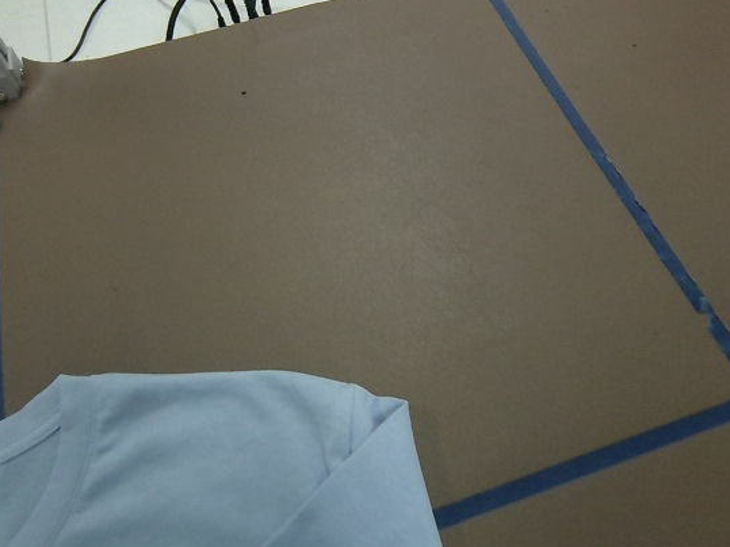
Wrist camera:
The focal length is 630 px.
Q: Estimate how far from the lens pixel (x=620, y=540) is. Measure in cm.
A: 29.9 cm from the camera.
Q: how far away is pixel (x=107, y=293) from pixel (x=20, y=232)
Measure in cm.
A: I get 8.2 cm.
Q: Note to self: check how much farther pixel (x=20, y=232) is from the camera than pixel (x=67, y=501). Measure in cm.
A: Estimated 9.0 cm.
